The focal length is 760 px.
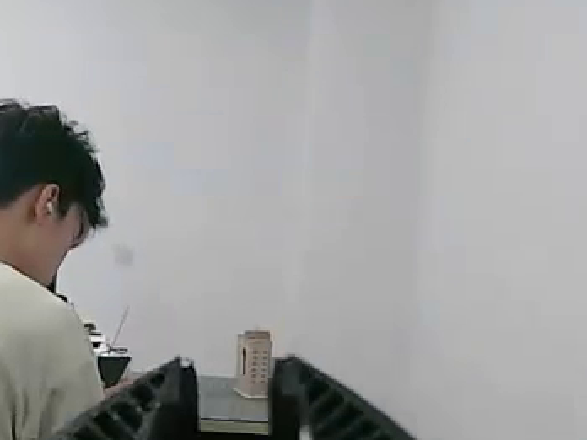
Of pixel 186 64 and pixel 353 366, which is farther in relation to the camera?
pixel 186 64

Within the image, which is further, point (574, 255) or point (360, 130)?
point (360, 130)

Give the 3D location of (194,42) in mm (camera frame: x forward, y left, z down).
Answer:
(2664, 344, -616)

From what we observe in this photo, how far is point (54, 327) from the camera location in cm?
97.3

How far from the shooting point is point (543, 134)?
150.8 centimetres

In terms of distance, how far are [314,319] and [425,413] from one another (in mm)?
644

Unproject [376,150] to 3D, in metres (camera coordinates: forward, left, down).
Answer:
(2.320, -0.249, -0.207)

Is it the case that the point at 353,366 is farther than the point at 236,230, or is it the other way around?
the point at 236,230

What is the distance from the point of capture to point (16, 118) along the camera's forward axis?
1.11m

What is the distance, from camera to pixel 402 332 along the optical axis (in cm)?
205.1

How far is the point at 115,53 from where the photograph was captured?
8.714 ft

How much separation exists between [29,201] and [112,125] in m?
1.59

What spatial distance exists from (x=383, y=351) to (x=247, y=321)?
2.026ft

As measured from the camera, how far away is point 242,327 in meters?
2.59

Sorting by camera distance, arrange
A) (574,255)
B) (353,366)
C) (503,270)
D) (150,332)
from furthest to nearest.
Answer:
(150,332)
(353,366)
(503,270)
(574,255)

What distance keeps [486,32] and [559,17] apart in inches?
12.02

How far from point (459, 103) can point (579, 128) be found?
560mm

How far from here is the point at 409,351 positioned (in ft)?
6.57

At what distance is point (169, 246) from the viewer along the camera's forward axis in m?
2.61

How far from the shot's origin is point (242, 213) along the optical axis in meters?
2.63

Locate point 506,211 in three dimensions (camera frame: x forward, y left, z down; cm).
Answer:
(160.6, -43.6, -1.7)

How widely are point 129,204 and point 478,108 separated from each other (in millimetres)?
1296

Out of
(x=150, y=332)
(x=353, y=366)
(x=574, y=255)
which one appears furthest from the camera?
(x=150, y=332)
